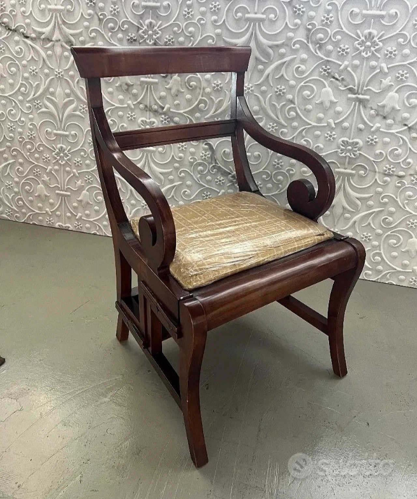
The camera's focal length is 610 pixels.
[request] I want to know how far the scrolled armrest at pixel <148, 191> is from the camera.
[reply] 139 cm
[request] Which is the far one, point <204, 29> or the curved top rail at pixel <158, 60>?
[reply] Point <204, 29>
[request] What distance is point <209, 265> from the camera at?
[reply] 145 cm
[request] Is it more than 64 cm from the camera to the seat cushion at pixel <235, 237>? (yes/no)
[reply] Yes
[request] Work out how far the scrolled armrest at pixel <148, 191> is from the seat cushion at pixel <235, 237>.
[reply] 28 cm
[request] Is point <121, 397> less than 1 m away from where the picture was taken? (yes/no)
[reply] No
